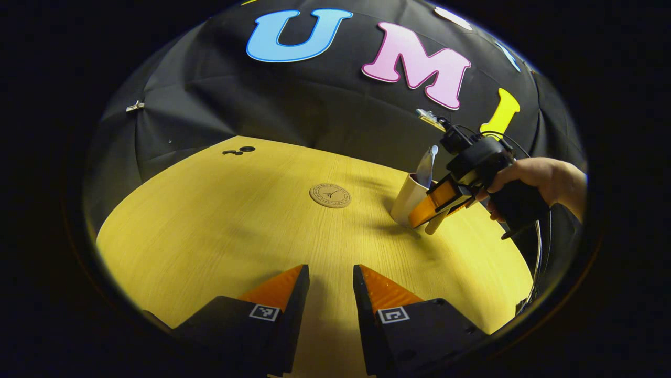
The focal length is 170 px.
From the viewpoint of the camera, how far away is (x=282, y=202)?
302 mm

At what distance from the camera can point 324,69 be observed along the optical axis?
36.2cm

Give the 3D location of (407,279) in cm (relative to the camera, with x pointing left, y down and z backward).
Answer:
(-10.6, 14.6, -20.2)

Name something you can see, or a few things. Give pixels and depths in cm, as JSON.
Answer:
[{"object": "coaster", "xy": [329, 195], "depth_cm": 35.7}, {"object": "cup", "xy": [409, 199], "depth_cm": 30.7}, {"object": "toothpaste", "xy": [424, 169], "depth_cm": 30.1}, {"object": "desktop", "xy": [209, 226], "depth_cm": 20.2}]

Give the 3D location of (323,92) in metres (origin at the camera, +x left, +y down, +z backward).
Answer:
(0.036, -0.344, -0.423)

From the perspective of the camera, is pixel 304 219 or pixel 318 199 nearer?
pixel 304 219

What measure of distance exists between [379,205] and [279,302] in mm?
323

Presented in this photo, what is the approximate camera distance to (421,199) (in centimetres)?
29.1

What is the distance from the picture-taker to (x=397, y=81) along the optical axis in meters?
0.37

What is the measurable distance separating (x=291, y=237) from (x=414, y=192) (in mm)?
238

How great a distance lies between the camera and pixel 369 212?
339 mm

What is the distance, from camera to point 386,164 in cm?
61.1

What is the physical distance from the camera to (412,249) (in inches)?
10.39

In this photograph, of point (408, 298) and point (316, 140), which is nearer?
point (408, 298)

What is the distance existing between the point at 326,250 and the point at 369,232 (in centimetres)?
9.2

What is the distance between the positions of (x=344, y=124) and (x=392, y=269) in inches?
19.13

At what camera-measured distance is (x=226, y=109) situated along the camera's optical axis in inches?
17.53

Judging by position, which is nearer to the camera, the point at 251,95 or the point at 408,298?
the point at 408,298
